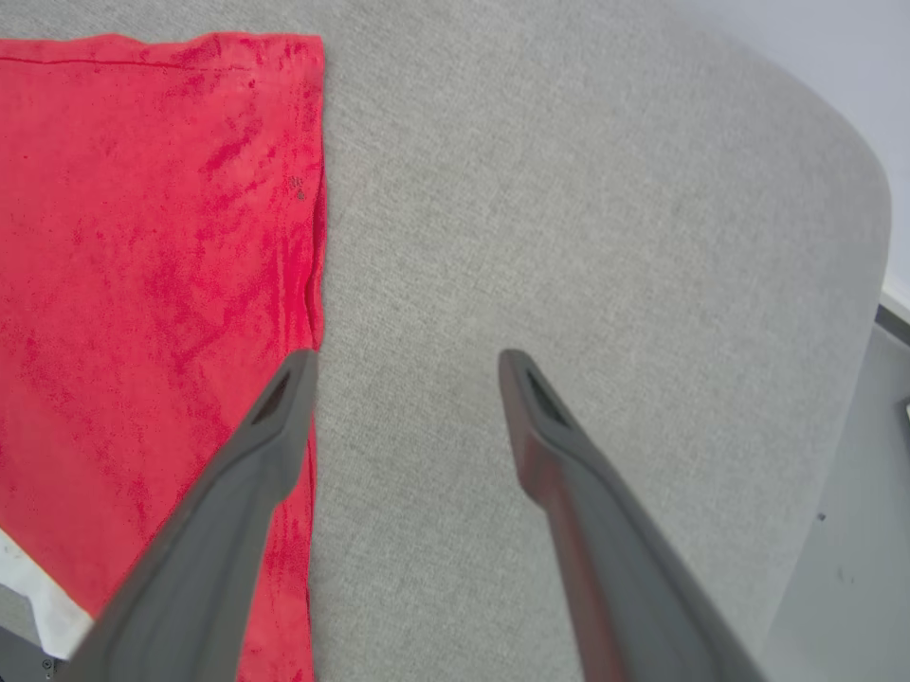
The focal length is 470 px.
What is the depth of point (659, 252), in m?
0.260
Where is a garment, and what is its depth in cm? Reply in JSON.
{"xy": [63, 195], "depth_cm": 21.8}
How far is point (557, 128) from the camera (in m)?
0.259
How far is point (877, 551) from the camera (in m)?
0.535
